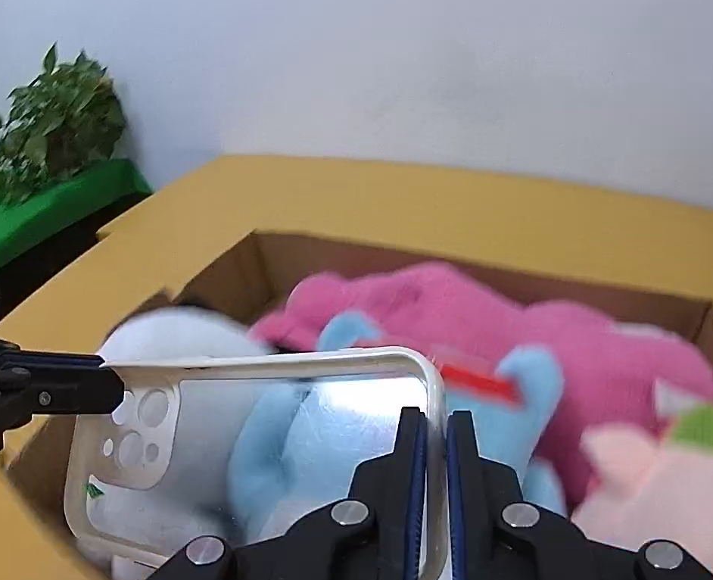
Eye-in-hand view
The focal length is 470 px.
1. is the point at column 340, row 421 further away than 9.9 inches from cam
Nope.
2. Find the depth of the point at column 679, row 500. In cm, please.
Approx. 14.5 centimetres.
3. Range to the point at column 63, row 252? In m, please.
Approx. 1.072 metres.
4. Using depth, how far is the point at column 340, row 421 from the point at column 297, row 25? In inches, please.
Approx. 34.5 inches.
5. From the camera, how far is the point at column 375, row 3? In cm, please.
Approx. 72.5 centimetres.
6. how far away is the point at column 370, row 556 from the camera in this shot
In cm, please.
Approx. 6.5 centimetres.
